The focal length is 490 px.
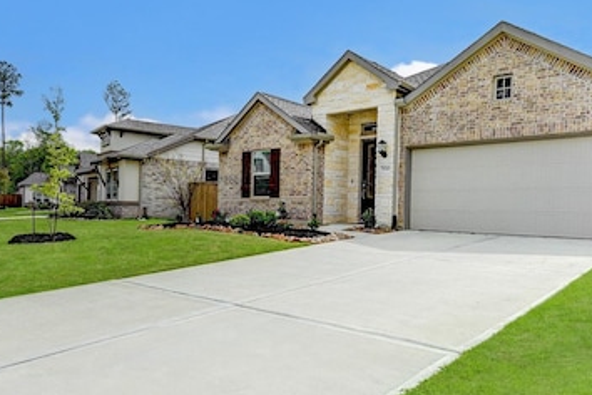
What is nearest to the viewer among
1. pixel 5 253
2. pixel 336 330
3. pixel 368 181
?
pixel 336 330

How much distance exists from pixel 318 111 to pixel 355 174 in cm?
249

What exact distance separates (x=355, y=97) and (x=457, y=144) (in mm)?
3783

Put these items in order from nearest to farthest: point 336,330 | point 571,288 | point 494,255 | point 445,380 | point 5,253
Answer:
1. point 445,380
2. point 336,330
3. point 571,288
4. point 494,255
5. point 5,253

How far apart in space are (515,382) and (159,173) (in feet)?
74.6

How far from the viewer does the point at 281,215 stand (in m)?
16.9

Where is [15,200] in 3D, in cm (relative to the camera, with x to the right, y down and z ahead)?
(-2439, 27, 4312)

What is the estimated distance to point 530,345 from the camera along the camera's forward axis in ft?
14.6

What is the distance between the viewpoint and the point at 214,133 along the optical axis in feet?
82.2

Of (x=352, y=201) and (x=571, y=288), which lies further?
(x=352, y=201)

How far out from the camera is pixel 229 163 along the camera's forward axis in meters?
19.2

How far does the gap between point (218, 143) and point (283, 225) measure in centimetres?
536

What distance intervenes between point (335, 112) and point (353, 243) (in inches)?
236

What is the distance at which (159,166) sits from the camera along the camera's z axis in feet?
80.3

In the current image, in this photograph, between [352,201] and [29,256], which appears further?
[352,201]

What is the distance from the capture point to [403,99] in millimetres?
14714

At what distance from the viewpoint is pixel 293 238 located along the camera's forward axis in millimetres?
12976

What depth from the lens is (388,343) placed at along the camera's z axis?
15.2 ft

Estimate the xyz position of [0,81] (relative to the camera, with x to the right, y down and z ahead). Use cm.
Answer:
(-3100, -1214, 5247)

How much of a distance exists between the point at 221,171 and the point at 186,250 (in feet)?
28.4

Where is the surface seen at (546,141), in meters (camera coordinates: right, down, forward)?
(6.19, -1.37, 12.32)

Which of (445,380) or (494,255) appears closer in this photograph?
(445,380)

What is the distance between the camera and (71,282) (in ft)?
26.5
